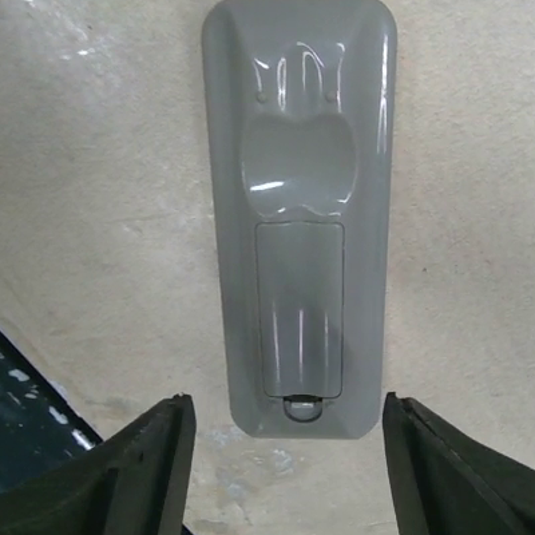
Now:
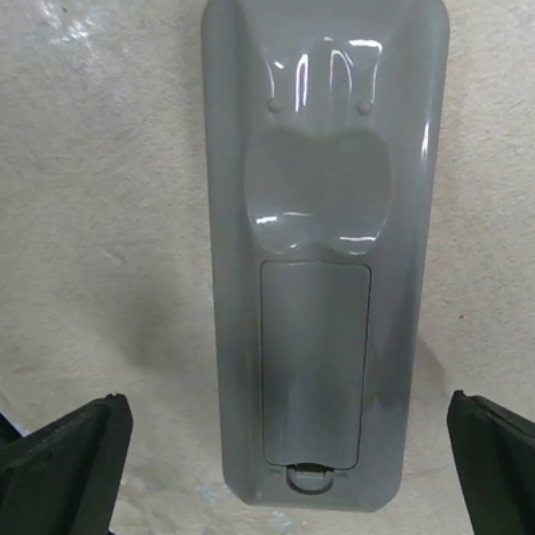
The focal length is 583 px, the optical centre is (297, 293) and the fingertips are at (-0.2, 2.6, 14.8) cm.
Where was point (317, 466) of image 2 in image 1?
[308, 396]
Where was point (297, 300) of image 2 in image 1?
[285, 254]
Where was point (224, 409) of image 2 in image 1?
[229, 357]
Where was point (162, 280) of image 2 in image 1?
[174, 248]
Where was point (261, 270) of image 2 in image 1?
[255, 231]
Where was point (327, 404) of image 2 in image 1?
[314, 340]
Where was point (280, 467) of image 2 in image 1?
[277, 398]
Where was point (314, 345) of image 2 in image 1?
[302, 292]
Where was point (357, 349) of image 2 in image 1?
[336, 295]
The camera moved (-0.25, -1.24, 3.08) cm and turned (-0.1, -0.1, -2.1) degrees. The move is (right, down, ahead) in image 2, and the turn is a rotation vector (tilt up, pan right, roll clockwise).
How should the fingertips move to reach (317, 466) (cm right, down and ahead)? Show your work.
Match in image 1: (308, 396)
Lens distortion: small
Without the rotation = (308, 396) rotated by (0.1, 0.1, 2.1) degrees = (305, 395)
Disparity in y = 395 - 466 = -71 px
Pixels from centre = 395 - 293 = 102 px
Depth = (focal length * move down - pixels from centre * move ahead) / disparity = (583 * (-1.24) - 102 * 3.08) / (-71) = (-722.92 - 314.16) / (-71) = -1037.08 / (-71) = 14.6 cm
Right of the camera = (x - centre x) * depth / focal length = (317 - 297) * 14.6 / 583 = 0.5 cm
Down from the camera = (y - centre y) * depth / focal length = (466 - 293) * 14.6 / 583 = 4.3 cm
From the fingertips = (right, down, depth) - fingertips = (0.5, 4.3, 14.6) - (-0.2, 2.6, 14.8) = (0.7, 1.7, -0.2) cm
Between the fingers? maybe
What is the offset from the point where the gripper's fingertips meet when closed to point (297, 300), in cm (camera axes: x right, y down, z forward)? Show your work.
Match in image 1: (285, 254)
Lens distortion: small
Without the rotation = (285, 254) rotated by (0.1, 0.1, 2.1) degrees = (287, 253)
Disparity in y = 253 - 300 = -47 px
Pixels from centre = 253 - 293 = -40 px
Depth = (focal length * move down - pixels from centre * move ahead) / disparity = (583 * (-1.24) - (-40) * 3.08) / (-47) = (-722.92 - (-123.2)) / (-47) = -599.72 / (-47) = 12.8 cm
Right of the camera = (x - centre x) * depth / focal length = (297 - 297) * 12.8 / 583 = 0.0 cm
Down from the camera = (y - centre y) * depth / focal length = (300 - 293) * 12.8 / 583 = 0.2 cm
From the fingertips = (right, down, depth) - fingertips = (0.0, 0.2, 12.8) - (-0.2, 2.6, 14.8) = (0.2, -2.4, -2.0) cm
Between the fingers? no
